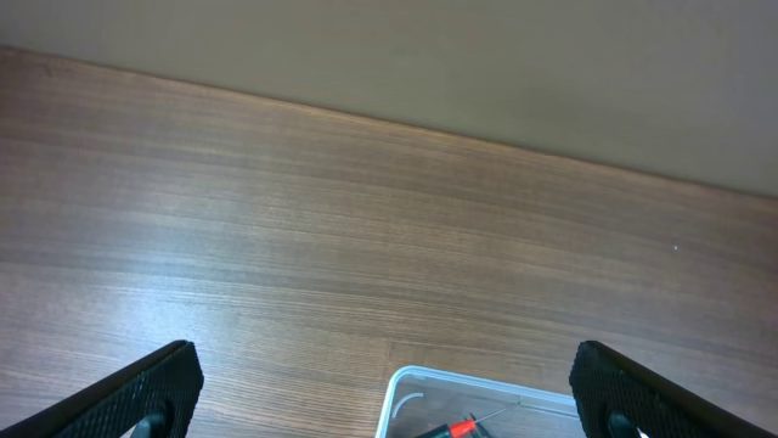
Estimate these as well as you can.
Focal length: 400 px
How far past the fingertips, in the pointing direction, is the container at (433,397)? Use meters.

0.215 m

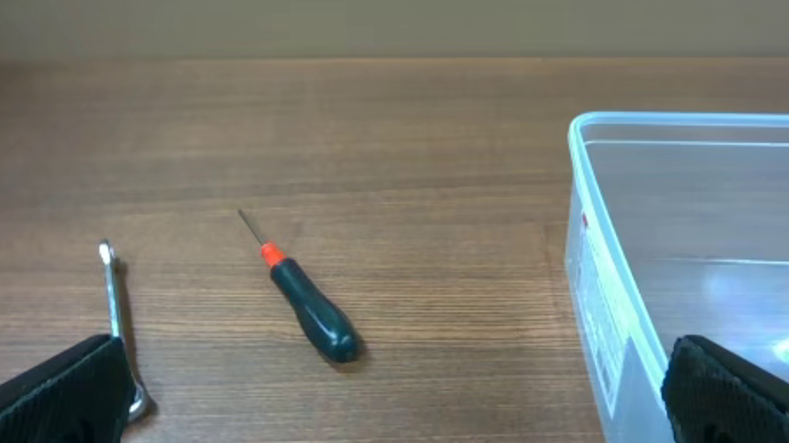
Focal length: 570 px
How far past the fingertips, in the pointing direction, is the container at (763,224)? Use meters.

0.210 m

